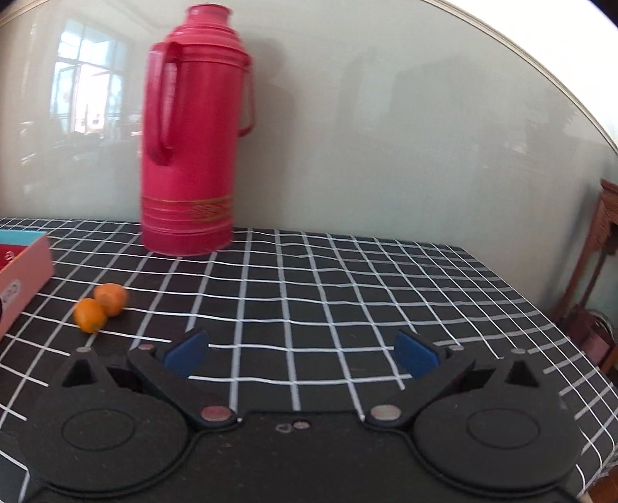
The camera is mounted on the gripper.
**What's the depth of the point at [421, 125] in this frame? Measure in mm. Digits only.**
472

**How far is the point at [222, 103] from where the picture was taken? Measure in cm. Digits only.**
30.8

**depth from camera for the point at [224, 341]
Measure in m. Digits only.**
0.238

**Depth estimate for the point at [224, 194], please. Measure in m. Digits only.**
0.377

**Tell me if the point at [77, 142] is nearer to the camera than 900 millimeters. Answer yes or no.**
yes

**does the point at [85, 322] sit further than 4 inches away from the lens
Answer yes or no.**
yes

